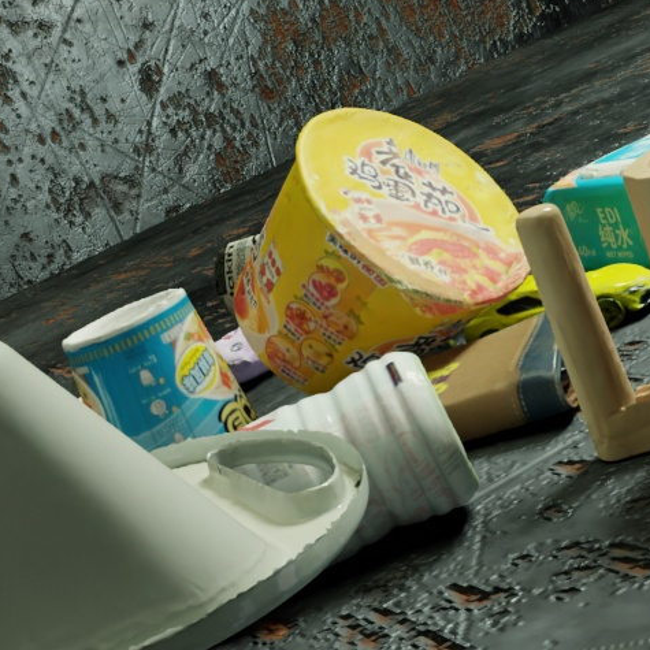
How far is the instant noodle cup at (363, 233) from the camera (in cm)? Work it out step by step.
Opposite edges: (237, 270), (529, 268)
Actual size ≈ 15.7 cm
Apparent size = sqrt((529 - 237)^2 + (270 - 268)^2) = 292 px
Focal length ≈ 1260 px
Distance = focal length * actual size / apparent size = 1260 * 15.7 / 292 = 67.7 cm
